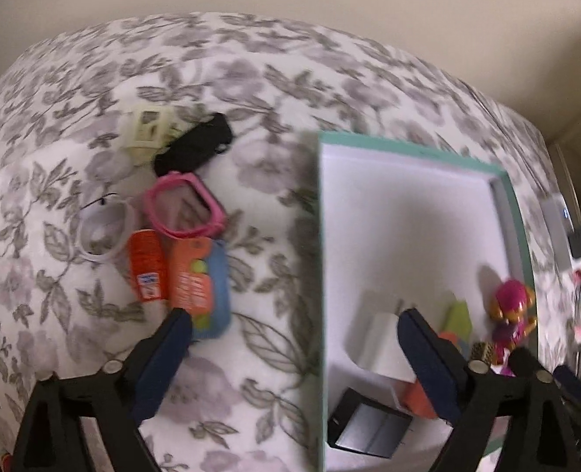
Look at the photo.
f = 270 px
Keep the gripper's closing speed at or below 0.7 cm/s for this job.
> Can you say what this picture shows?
A black robotic gripper is above a floral cloth with a group of small colourful items on the left and a white bin with a coloured rim holding more items on the right.
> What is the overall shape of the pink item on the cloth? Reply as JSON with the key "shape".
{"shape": "ring"}
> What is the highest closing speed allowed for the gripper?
0.7 cm/s
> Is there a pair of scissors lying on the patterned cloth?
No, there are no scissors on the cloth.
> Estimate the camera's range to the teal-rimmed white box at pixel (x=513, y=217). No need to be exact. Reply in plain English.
22 centimeters.
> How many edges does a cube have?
A cube has 12 edges.
